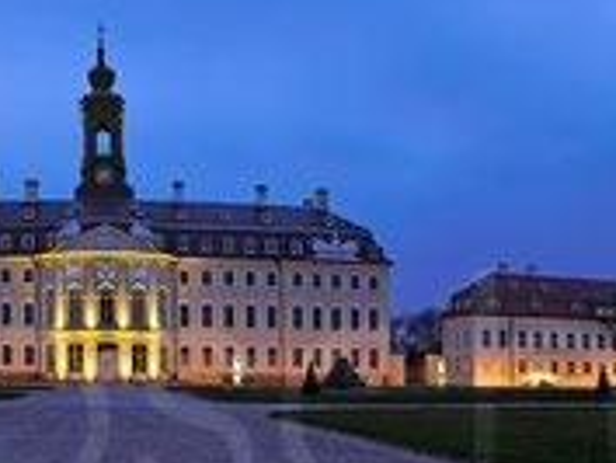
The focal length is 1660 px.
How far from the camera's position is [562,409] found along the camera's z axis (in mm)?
44663

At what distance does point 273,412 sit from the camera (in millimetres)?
42197

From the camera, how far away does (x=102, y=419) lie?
37044 mm

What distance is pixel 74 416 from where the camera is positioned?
38.8 m

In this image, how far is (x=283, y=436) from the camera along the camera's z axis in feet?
97.6

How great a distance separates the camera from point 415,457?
24.7 metres

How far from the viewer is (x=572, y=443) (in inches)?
1062

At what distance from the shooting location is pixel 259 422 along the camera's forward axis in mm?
36156
